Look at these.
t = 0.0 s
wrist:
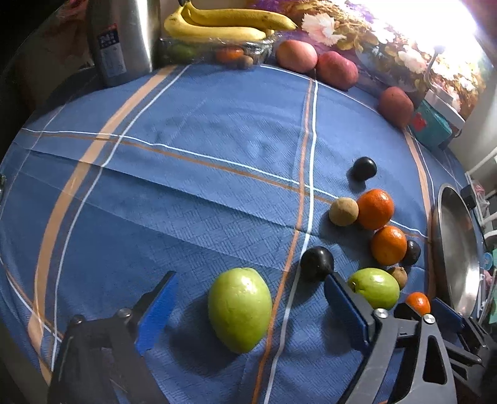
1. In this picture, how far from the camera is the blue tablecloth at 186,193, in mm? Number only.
141
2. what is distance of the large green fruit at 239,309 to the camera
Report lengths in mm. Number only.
89
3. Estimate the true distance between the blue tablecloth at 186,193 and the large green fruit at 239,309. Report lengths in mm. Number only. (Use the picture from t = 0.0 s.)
95
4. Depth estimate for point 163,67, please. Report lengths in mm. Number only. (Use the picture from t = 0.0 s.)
210
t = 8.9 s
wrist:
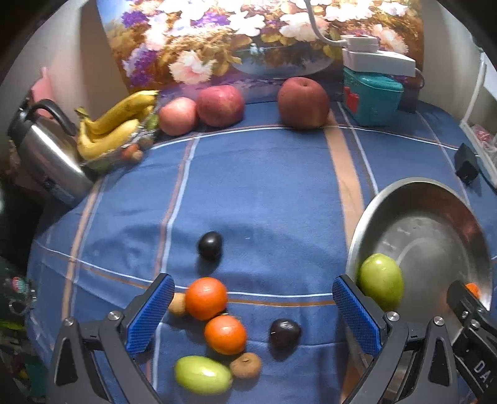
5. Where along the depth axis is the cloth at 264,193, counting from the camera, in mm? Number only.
201
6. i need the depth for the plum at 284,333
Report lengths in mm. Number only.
126
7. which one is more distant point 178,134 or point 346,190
point 178,134
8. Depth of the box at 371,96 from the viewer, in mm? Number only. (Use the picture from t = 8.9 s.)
180
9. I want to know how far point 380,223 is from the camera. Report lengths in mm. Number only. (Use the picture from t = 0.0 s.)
133
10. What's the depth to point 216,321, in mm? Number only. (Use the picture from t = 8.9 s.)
131
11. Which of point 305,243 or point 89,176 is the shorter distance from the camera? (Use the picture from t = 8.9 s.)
point 305,243
